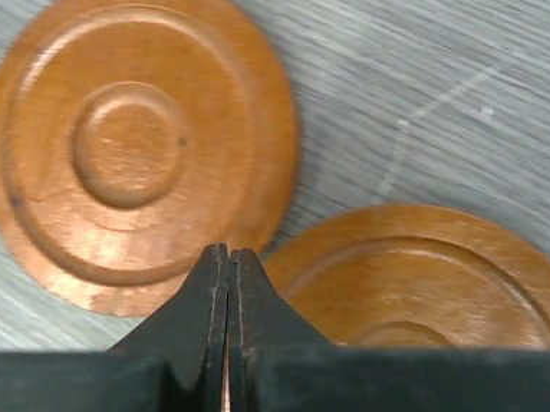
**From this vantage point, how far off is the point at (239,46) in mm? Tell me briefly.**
The range from the camera to the point at (239,46) is 170 mm.

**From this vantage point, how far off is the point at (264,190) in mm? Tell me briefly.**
The range from the camera to the point at (264,190) is 170 mm.

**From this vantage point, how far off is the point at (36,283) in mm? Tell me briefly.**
The range from the camera to the point at (36,283) is 193 mm.

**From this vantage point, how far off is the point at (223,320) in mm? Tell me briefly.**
The range from the camera to the point at (223,320) is 94 mm.

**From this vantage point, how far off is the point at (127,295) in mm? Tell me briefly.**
The range from the camera to the point at (127,295) is 178 mm.

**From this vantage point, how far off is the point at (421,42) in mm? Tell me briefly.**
The range from the camera to the point at (421,42) is 171 mm.

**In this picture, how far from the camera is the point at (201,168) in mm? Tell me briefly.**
The point at (201,168) lies at roughly 174 mm from the camera.

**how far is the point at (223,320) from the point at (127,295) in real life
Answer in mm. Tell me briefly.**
The point at (127,295) and the point at (223,320) are 92 mm apart.

